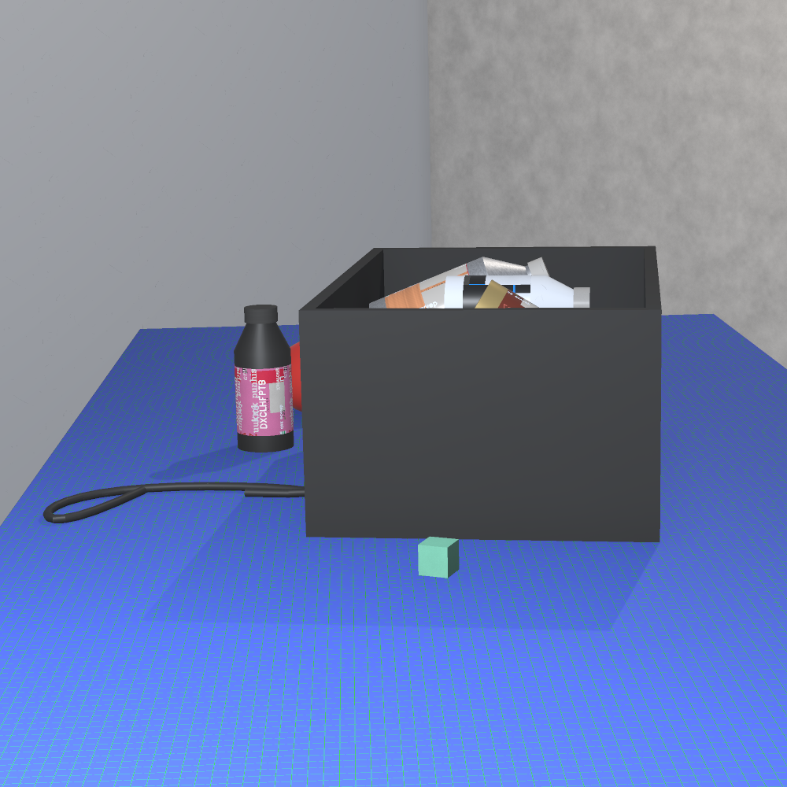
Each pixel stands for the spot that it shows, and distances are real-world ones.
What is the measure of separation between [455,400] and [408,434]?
1.69 inches

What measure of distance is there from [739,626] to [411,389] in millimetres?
311

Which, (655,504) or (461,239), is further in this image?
(461,239)

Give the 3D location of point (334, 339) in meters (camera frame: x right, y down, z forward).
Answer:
(-0.043, -0.039, 1.285)

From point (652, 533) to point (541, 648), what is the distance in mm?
242

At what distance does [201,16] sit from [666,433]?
2851 millimetres

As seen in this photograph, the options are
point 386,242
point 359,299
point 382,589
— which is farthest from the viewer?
point 386,242

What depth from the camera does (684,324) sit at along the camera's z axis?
7.303 feet

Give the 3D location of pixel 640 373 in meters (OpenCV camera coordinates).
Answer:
(0.175, -0.014, 1.260)

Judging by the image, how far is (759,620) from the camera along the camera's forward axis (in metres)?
1.109

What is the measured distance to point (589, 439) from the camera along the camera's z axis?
1275 mm

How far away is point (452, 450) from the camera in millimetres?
1290

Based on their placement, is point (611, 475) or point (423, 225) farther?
point (423, 225)

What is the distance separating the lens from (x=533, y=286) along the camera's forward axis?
1.439 m

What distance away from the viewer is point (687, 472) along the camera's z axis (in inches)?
58.39

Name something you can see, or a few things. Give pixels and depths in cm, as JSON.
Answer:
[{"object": "block", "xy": [438, 557], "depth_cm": 121.0}]

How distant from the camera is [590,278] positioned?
1622mm

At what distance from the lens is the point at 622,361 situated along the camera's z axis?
4.135 ft
